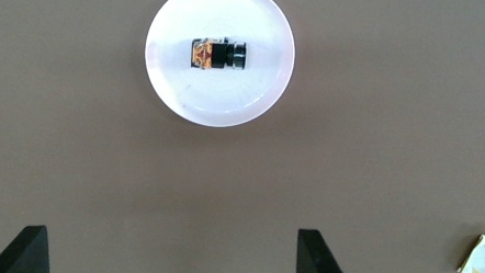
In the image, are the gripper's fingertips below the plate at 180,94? yes
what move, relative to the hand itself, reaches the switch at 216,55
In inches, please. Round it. right by 1, then up by 2, then forward by 14
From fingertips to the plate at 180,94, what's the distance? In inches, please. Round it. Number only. 16
